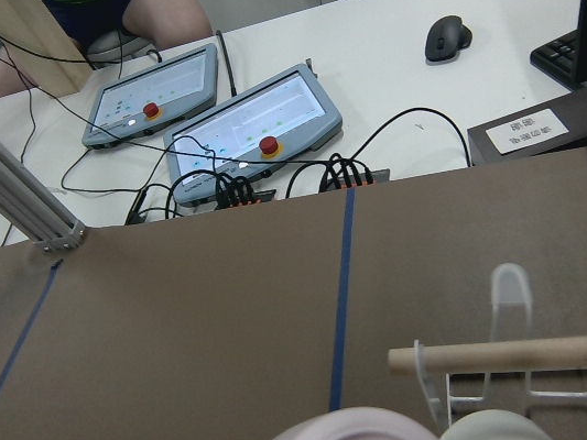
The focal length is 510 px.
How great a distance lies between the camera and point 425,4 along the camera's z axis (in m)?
0.986

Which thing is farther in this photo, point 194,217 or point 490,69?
point 490,69

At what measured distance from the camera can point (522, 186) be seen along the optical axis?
0.503 meters

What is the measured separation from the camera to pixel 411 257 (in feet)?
1.635

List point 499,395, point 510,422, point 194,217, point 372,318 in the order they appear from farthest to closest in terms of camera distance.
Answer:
1. point 194,217
2. point 372,318
3. point 499,395
4. point 510,422

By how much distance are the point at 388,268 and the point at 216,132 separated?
50.4cm

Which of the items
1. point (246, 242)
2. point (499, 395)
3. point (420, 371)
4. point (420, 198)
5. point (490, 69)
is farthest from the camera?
point (490, 69)

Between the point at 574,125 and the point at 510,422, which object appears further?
the point at 574,125

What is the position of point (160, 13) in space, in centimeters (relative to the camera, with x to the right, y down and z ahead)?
(-34.5, -53.6, 132.9)

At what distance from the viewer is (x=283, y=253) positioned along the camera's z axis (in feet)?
1.843

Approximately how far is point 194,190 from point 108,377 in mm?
346

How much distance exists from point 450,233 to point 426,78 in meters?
0.426

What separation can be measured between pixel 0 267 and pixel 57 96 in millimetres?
716

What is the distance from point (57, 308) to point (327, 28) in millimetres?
758

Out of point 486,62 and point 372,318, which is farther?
point 486,62

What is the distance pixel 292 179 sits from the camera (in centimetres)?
67.2

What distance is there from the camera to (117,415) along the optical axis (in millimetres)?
506

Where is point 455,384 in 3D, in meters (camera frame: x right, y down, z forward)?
(0.129, 0.131, 0.403)

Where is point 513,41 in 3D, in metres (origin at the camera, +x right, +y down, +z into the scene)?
(0.362, -0.295, 0.818)

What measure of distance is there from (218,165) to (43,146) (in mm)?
562

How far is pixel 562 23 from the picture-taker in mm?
805

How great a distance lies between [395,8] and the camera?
1.020 m

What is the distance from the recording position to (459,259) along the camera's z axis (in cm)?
47.8
